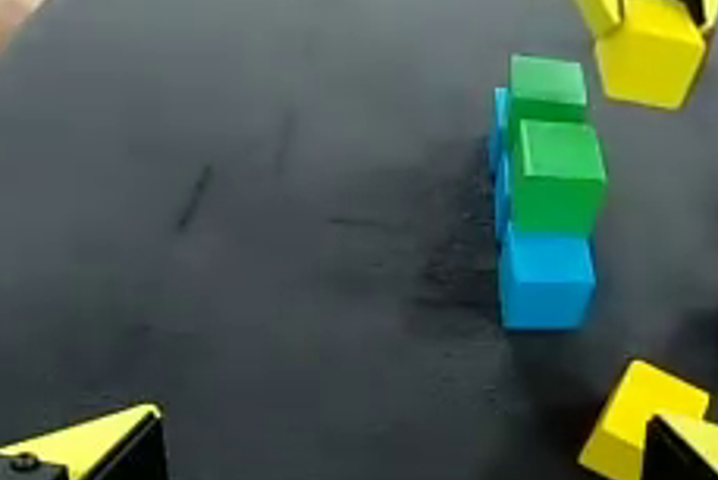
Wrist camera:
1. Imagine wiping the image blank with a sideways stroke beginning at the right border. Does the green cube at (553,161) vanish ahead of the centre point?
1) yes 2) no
1) yes
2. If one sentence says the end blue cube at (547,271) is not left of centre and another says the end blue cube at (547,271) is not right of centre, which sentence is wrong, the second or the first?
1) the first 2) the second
2) the second
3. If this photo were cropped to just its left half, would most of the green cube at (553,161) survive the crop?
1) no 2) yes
1) no
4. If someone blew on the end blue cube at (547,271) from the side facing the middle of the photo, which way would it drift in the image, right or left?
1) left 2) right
2) right
